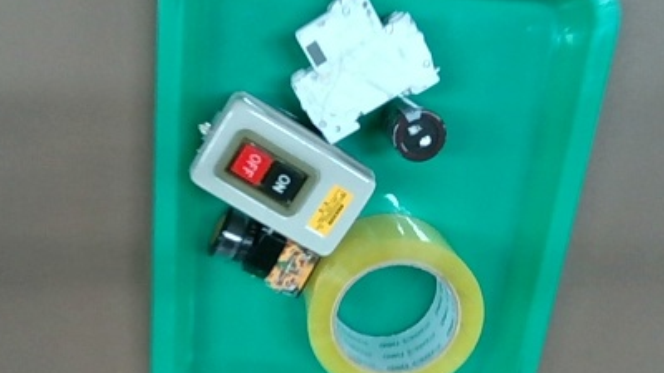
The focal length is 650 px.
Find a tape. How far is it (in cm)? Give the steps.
Position in the image: (404, 363)
Endpoints: (329, 372), (451, 250)
Apparent size = sqrt((451 - 329)^2 + (372 - 250)^2) = 173 px
True size: about 10.9 cm
Depth = focal length * true size / apparent size = 650 * 10.9 / 173 = 41.0 cm
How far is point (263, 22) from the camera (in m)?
0.38
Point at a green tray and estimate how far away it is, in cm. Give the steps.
Position in the image: (522, 29)
Endpoints: (154, 178), (575, 208)
Apparent size = sqrt((575 - 154)^2 + (208 - 178)^2) = 422 px
True size: about 26.2 cm
Depth = focal length * true size / apparent size = 650 * 26.2 / 422 = 40.4 cm
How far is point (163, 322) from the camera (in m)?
0.42
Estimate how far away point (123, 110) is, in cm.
40.5
